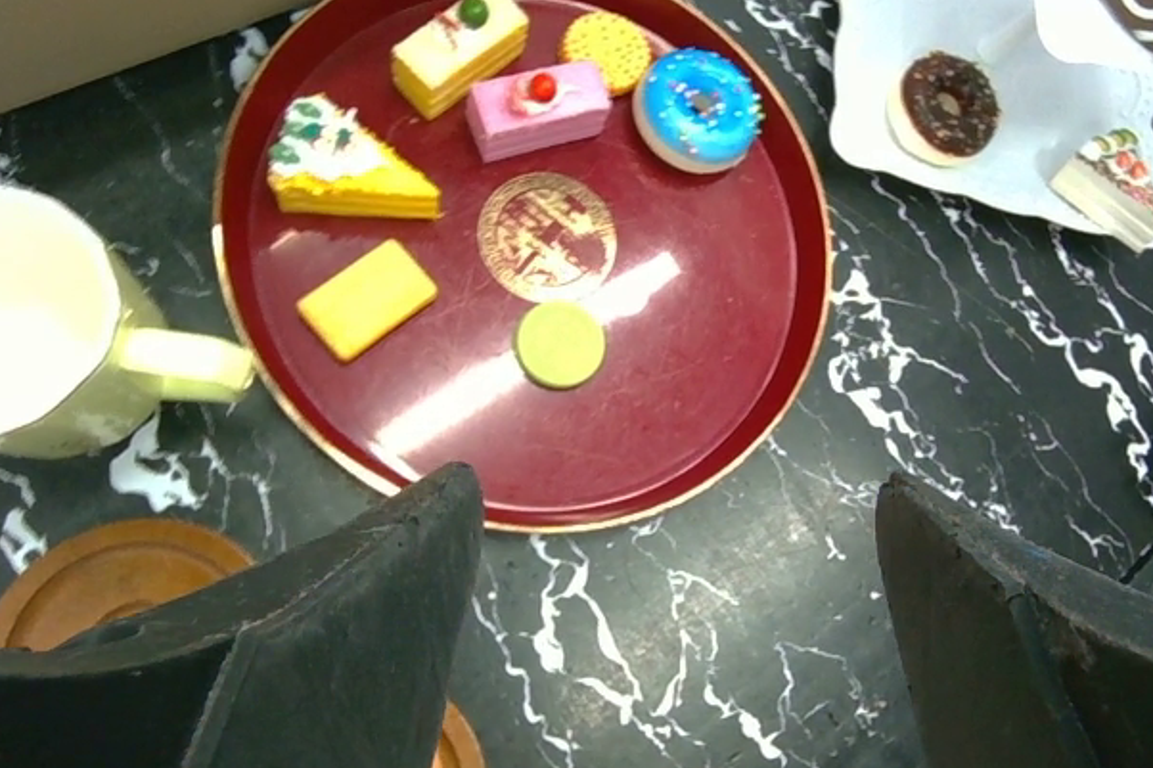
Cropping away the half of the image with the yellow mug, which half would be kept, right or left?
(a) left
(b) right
(b) right

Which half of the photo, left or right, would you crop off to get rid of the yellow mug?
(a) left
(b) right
(a) left

